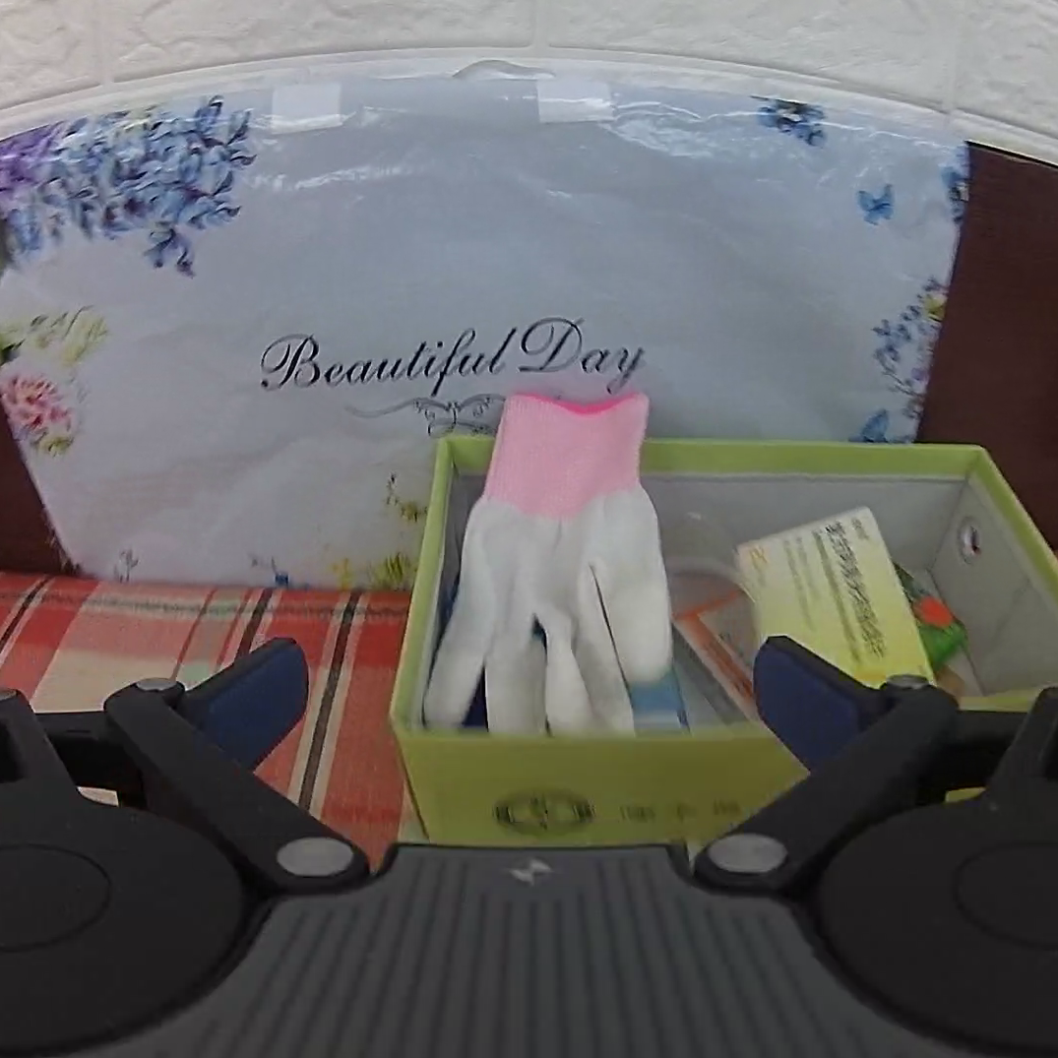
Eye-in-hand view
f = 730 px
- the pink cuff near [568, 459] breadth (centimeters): 6.4
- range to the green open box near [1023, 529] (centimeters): 28.8
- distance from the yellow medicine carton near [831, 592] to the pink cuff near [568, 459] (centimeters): 12.8
